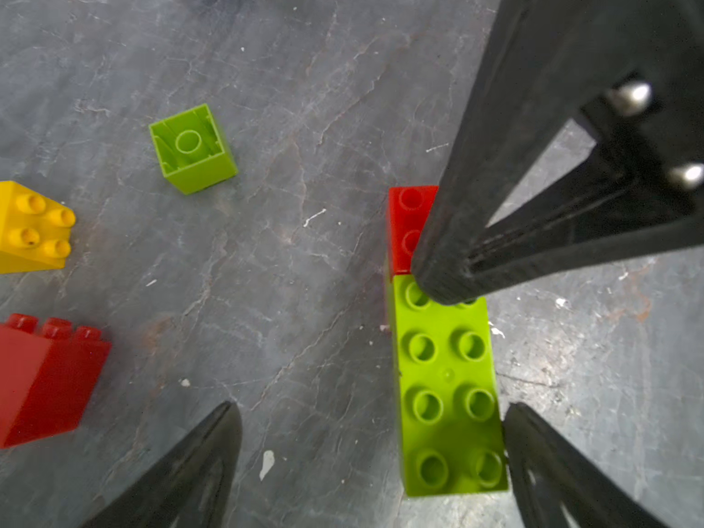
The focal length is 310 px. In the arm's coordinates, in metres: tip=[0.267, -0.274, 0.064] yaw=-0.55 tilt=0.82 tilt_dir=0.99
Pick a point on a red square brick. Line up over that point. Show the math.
Red square brick: pixel (403, 227)
Going straight down, the gripper lands at: (368, 409)
Error right in the picture ≈ 0.011 m
Error up in the picture ≈ 0.062 m
Picture right, in the arm's axes = (cos(yaw), sin(yaw)) = (cos(-0.55), sin(-0.55)) = (0.853, -0.523)
Picture up, in the arm's axes = (-sin(yaw), cos(yaw)) = (0.523, 0.853)
Move = error right * picture right + error up * picture up = 0.011 * (0.853, -0.523) + 0.062 * (0.523, 0.853) = (0.042, 0.047) m
Target = tip + move = (0.267, -0.274) + (0.042, 0.047) = (0.309, -0.227) m
Length of the move = sqrt(0.042^2 + 0.047^2) = 0.063 m
Lined up already (within 0.02 m)? 0.063 >= 0.02, so no
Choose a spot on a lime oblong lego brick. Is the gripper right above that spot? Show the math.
Lime oblong lego brick: pixel (448, 387)
Going straight down, the gripper lands at: (368, 409)
Error right in the picture ≈ 0.024 m
Error up in the picture ≈ 0.010 m
Picture right, in the arm's axes = (cos(yaw), sin(yaw)) = (cos(-0.55), sin(-0.55)) = (0.853, -0.523)
Picture up, in the arm's axes = (-sin(yaw), cos(yaw)) = (0.523, 0.853)
Move = error right * picture right + error up * picture up = 0.024 * (0.853, -0.523) + 0.010 * (0.523, 0.853) = (0.026, -0.004) m
Target = tip + move = (0.267, -0.274) + (0.026, -0.004) = (0.293, -0.278) m
Length of the move = sqrt(0.026^2 + (-0.004)^2) = 0.026 m
Lined up (within 0.02 m)? 0.026 >= 0.02, so no
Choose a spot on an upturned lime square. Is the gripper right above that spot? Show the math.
Upturned lime square: pixel (193, 145)
Going straight down, the gripper lands at: (368, 409)
Error right in the picture ≈ -0.095 m
Error up in the picture ≈ 0.124 m
Picture right, in the arm's axes = (cos(yaw), sin(yaw)) = (cos(-0.55), sin(-0.55)) = (0.853, -0.523)
Picture up, in the arm's axes = (-sin(yaw), cos(yaw)) = (0.523, 0.853)
Move = error right * picture right + error up * picture up = -0.095 * (0.853, -0.523) + 0.124 * (0.523, 0.853) = (-0.016, 0.155) m
Target = tip + move = (0.267, -0.274) + (-0.016, 0.155) = (0.251, -0.119) m
Length of the move = sqrt((-0.016)^2 + 0.155^2) = 0.156 m
Lined up (within 0.02 m)? 0.156 >= 0.02, so no
